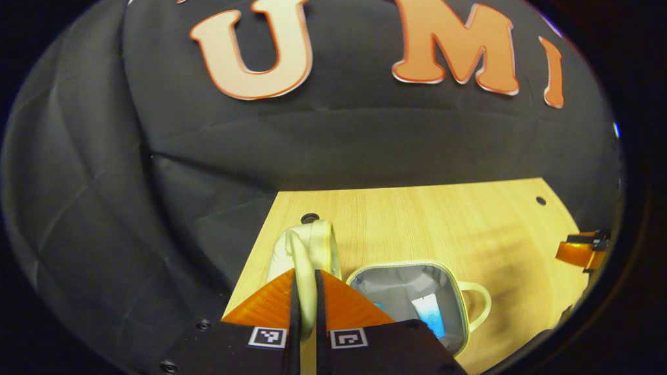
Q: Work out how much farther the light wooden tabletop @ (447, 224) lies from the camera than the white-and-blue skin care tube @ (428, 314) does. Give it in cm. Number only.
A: 21.3
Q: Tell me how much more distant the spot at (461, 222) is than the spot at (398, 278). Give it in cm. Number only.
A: 12.8
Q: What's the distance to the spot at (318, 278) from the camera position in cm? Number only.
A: 12.9
